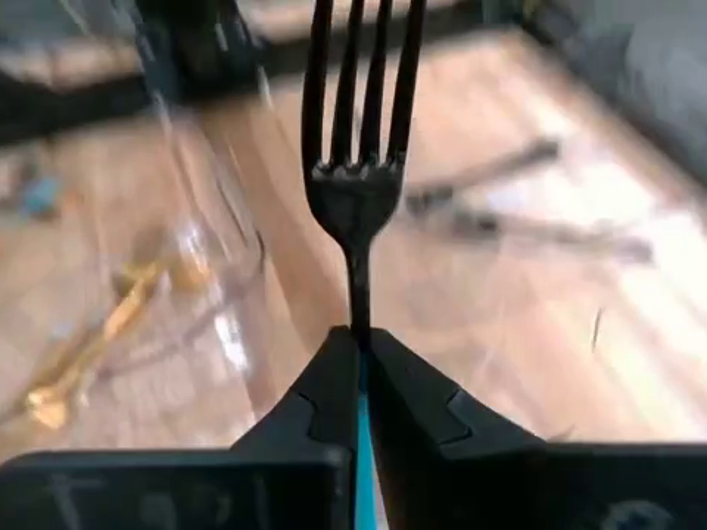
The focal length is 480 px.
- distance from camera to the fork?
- 4in.
